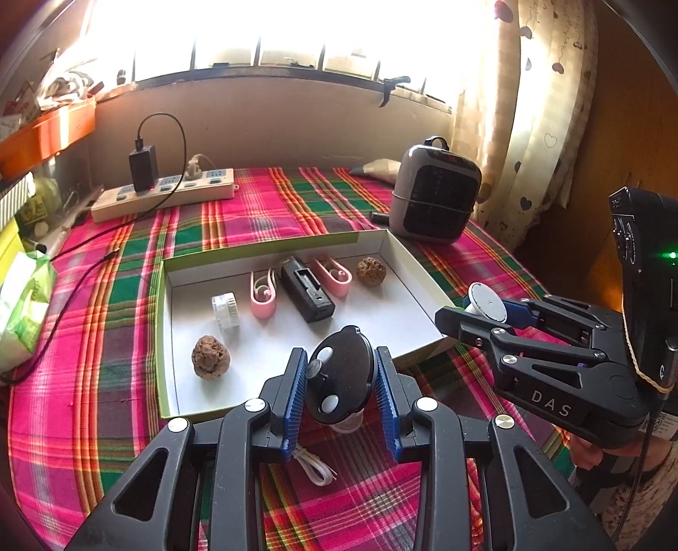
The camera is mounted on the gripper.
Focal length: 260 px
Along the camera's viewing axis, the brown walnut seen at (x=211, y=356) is 152 millimetres out.
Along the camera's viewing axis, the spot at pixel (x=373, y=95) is 485 millimetres out.
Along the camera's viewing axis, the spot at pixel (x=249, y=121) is 448 millimetres out.
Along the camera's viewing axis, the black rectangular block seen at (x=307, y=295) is 217 millimetres out.
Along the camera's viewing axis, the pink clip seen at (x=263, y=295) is 222 millimetres out.
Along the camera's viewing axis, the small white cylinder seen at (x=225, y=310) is 185 millimetres out.
